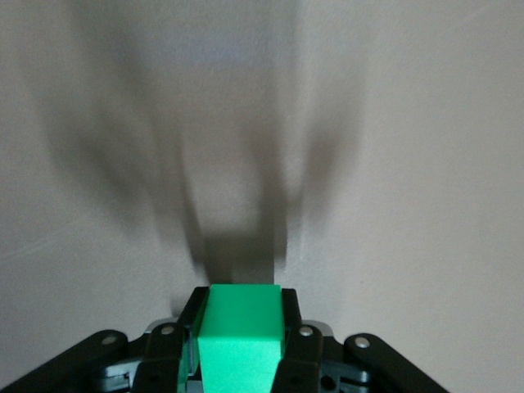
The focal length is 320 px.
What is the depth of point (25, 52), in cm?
12.6
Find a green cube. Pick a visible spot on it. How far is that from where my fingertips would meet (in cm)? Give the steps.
Where the fingertips would meet: at (244, 319), depth ≈ 16.4 cm
Green cube: at (241, 336), depth ≈ 11.8 cm
Forward = object depth - fingertip depth = 11.8 - 16.4 = -4.6 cm
Right of the fingertips ≈ 0.2 cm
Down from the fingertips ≈ -1.2 cm
Total distance = √(forward² + right² + down²) = √((-4.6)² + 0.2² + (-1.2)²) = 4.8 cm
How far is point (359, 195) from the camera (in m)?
0.159
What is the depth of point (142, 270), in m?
0.168
